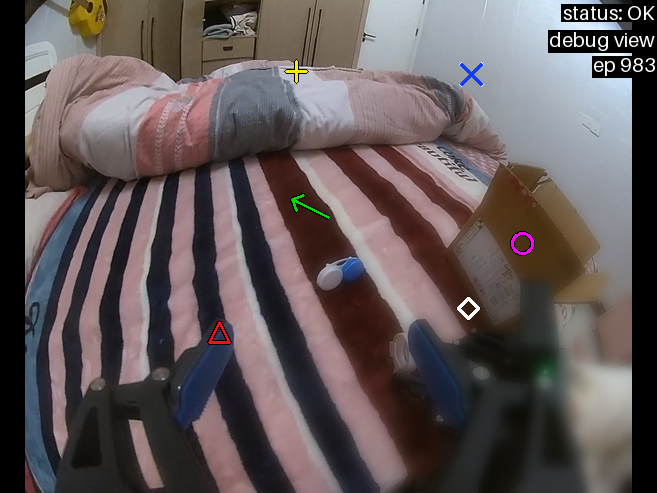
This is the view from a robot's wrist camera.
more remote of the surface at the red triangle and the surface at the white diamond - the surface at the white diamond
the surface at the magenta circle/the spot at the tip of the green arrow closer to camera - the surface at the magenta circle
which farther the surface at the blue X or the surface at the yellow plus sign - the surface at the blue X
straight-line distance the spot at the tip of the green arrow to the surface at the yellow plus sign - 67.2cm
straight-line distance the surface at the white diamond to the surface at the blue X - 255.0cm
